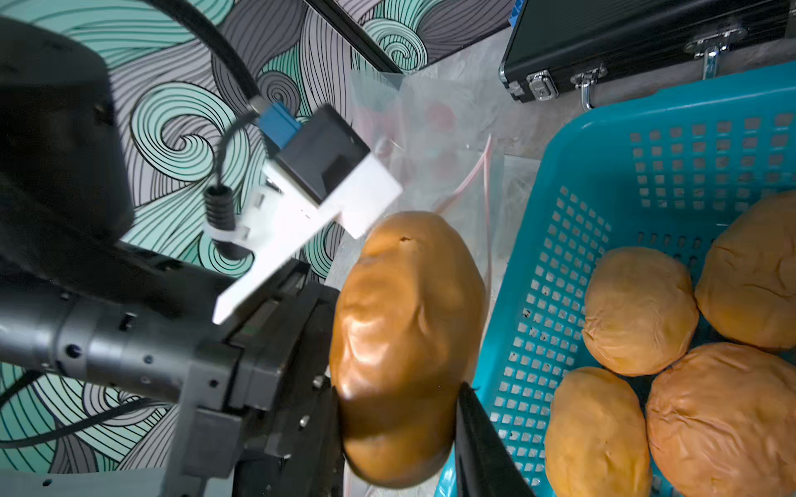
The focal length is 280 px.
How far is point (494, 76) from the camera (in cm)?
46.8
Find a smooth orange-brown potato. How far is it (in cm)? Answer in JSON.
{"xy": [410, 314], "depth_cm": 8.2}
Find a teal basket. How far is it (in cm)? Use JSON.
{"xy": [659, 166], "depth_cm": 21.1}
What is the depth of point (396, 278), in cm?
8.5
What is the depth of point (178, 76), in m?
0.50
